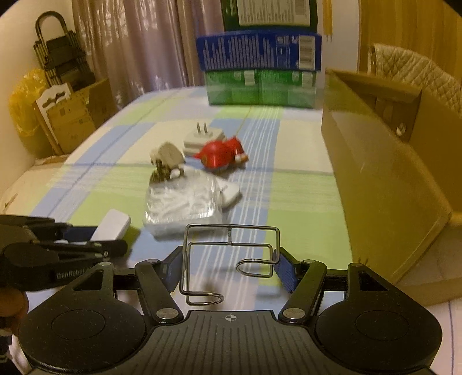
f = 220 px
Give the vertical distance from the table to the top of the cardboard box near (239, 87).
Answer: 83 mm
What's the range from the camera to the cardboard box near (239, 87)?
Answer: 461 mm
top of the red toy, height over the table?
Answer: 37 mm
